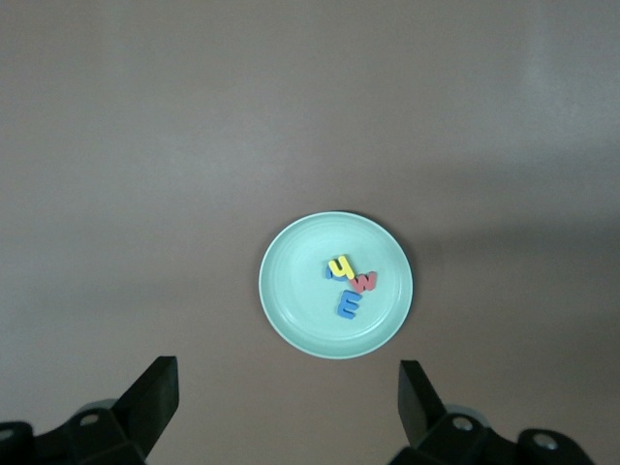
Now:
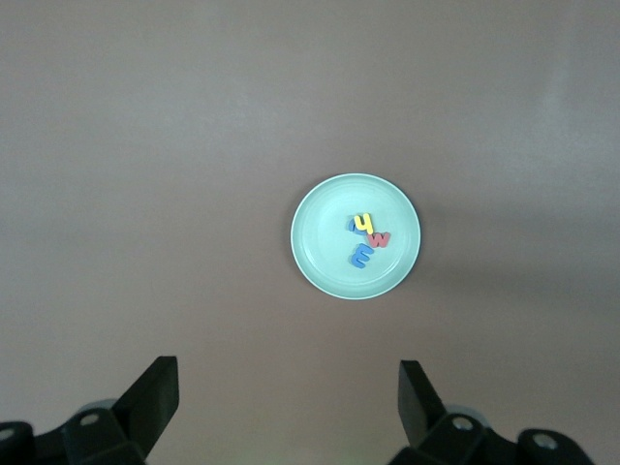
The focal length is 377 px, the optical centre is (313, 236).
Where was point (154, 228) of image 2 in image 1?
[115, 315]
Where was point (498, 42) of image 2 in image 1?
[452, 22]
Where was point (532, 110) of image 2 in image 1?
[513, 93]
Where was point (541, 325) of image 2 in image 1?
[587, 346]
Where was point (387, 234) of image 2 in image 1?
[372, 274]
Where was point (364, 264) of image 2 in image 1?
[354, 313]
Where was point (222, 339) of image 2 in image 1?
[215, 424]
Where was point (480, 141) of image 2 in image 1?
[459, 143]
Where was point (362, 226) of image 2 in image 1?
[340, 271]
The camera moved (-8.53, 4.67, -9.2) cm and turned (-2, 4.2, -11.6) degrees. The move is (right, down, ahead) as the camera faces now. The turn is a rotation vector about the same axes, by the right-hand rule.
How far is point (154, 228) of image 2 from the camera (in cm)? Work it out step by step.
In image 1: (115, 315)
Lens distortion: small
With the camera's turn undone = (115, 315) rotated by (2, -4.2, 11.6) degrees = (68, 259)
Parallax in x = 68 − 154 = -86 px
Pixels from centre = 68 − 313 = -245 px
Depth = (focal length × move right − pixels from centre × move ahead) ÷ parallax = (377 × (-8.53) − (-245) × (-9.2)) ÷ (-86) = (-3215.81 − 2254) ÷ (-86) = -5469.81 ÷ (-86) = 63.6 cm
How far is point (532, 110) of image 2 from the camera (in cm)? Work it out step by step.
In image 1: (513, 93)
Lens distortion: small
With the camera's turn undone = (513, 93) rotated by (2, -4.2, 11.6) degrees = (506, 123)
Parallax in x = 506 − 532 = -26 px
Pixels from centre = 506 − 313 = 193 px
Depth = (focal length × move right − pixels from centre × move ahead) ÷ parallax = (377 × (-8.53) − 193 × (-9.2)) ÷ (-26) = (-3215.81 − (-1775.6)) ÷ (-26) = -1440.21 ÷ (-26) = 55.4 cm
